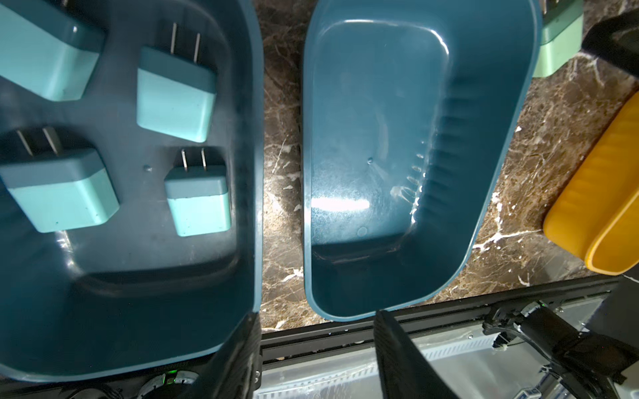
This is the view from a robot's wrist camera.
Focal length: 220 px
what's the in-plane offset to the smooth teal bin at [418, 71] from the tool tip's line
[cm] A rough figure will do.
9 cm to the right / 9 cm up
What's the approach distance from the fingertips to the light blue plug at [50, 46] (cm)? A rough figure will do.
~7 cm
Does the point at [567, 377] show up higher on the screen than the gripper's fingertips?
no
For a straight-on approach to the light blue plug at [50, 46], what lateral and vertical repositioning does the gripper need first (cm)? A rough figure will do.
13 cm to the left / 10 cm up
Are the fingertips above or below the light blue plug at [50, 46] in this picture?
below
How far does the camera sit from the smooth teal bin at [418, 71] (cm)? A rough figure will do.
~20 cm
